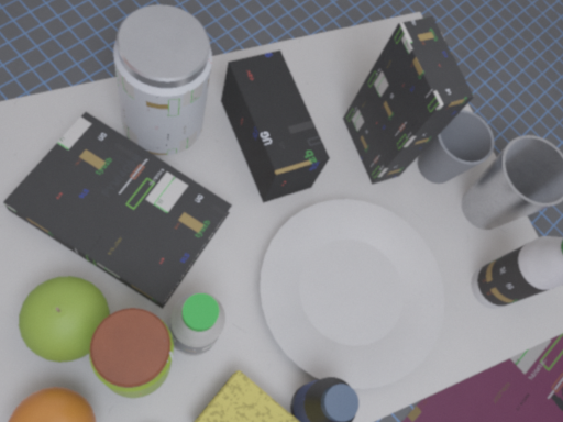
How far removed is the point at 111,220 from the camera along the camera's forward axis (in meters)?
0.578

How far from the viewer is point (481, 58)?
30.64 inches

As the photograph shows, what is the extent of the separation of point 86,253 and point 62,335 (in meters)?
0.095

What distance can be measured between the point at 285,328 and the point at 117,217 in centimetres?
20.1

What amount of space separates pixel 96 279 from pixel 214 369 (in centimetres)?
14.7

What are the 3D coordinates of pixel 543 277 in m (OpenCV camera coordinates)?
(0.249, 0.063, 0.545)

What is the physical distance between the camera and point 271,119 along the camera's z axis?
1.935ft

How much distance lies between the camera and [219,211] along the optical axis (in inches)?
23.76

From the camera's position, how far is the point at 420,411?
51.90 inches

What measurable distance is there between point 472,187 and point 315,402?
0.318 m

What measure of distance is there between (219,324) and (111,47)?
0.361 m

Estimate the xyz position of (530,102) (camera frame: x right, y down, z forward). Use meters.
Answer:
(0.331, -0.144, 0.769)

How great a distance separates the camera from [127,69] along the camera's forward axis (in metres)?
0.513

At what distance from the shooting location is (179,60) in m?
0.515

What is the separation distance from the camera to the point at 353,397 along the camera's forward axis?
489 mm

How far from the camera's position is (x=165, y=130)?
22.88 inches

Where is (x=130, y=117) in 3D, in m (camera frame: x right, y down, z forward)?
(-0.149, -0.093, 0.580)
